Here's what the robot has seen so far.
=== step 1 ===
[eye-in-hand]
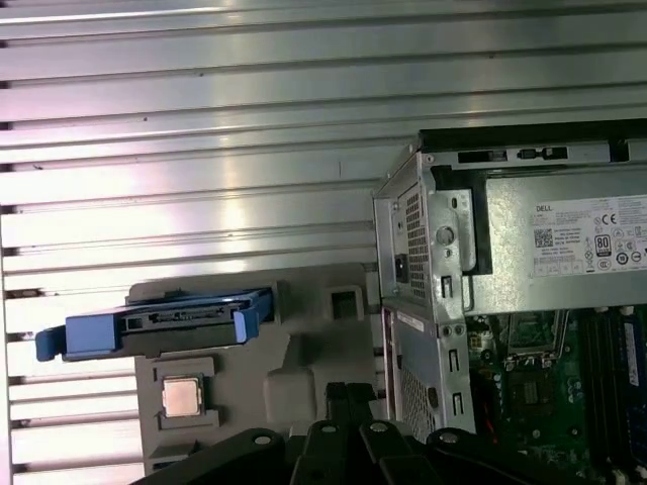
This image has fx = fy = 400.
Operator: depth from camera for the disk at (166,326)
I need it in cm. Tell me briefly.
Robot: 22.0 cm, roughly.
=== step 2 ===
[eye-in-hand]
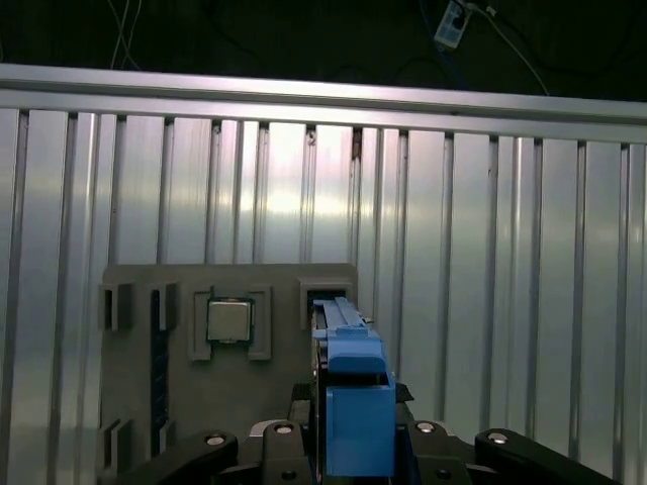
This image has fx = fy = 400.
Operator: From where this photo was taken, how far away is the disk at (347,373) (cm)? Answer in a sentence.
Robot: The depth is 12.3 cm.
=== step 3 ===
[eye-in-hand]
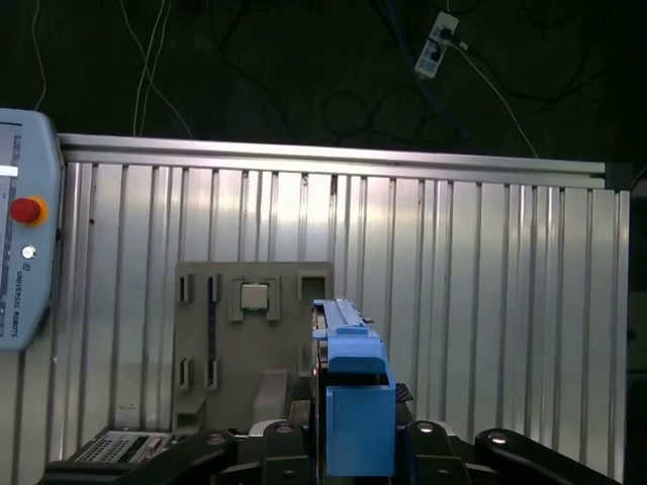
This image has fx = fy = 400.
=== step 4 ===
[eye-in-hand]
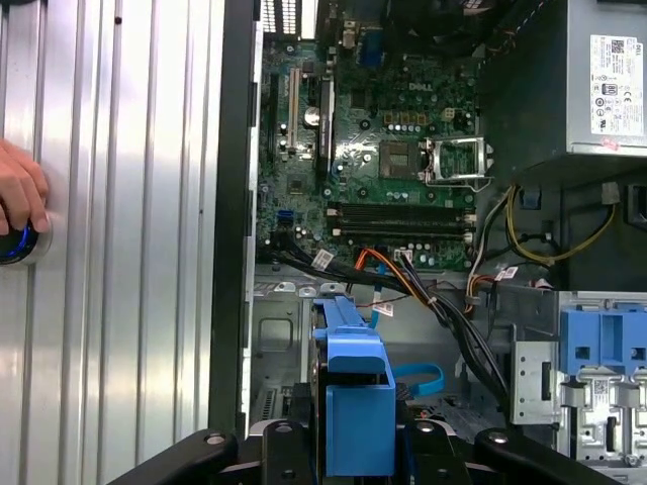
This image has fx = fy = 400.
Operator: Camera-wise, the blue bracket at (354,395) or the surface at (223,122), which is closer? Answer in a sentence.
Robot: It looks like the blue bracket at (354,395) is nearer.
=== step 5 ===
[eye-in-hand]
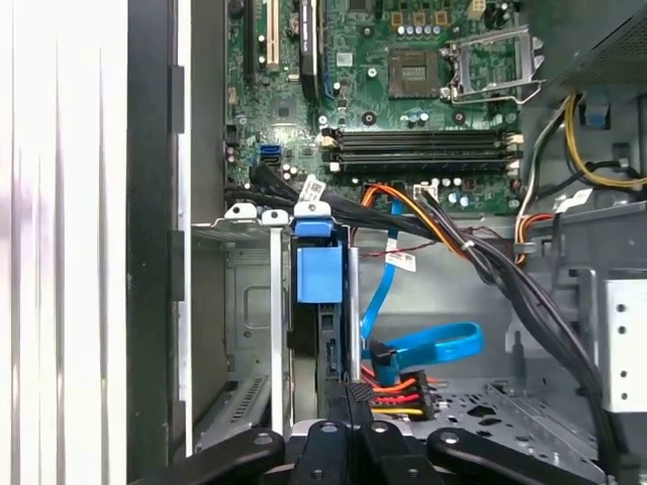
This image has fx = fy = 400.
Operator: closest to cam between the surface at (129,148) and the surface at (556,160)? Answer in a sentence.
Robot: The surface at (129,148) sits closer.
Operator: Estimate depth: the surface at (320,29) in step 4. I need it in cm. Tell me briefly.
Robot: Maybe 41.0 cm.
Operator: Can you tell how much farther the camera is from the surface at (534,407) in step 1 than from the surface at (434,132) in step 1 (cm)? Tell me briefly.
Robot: About 14.8 cm further away.
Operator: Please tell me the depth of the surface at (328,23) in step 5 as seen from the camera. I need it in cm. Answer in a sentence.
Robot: It's about 33.8 cm away.
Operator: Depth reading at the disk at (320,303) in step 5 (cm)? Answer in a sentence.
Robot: The camera is 19.3 cm from the disk at (320,303) in step 5.
